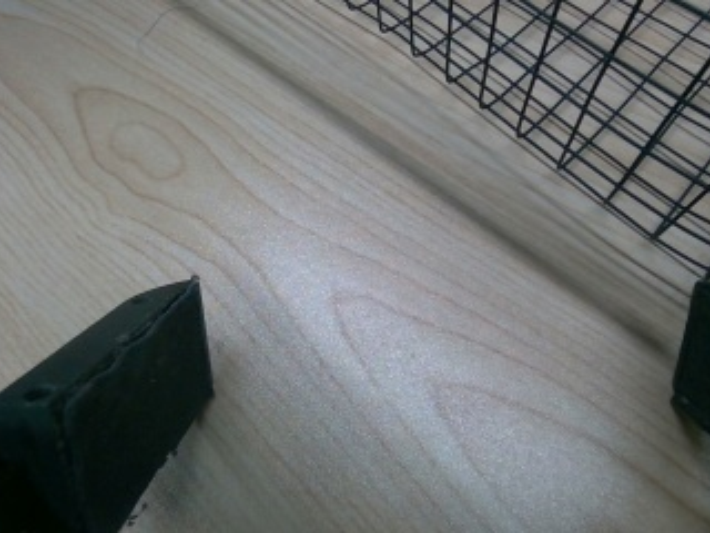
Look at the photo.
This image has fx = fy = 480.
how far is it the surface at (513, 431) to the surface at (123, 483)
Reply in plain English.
Between the surface at (513, 431) and the surface at (123, 483), the distance is 2.5 inches.
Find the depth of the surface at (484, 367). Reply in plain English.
From the lens, the surface at (484, 367) is about 3.7 inches away.
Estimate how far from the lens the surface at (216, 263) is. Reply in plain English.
The distance between the lens and the surface at (216, 263) is 4.4 inches.
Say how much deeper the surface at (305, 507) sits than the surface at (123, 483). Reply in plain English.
The range offset of the surface at (305, 507) beyond the surface at (123, 483) is 0.8 inches.
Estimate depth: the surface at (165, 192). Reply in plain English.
The distance between the lens and the surface at (165, 192) is 4.8 inches.
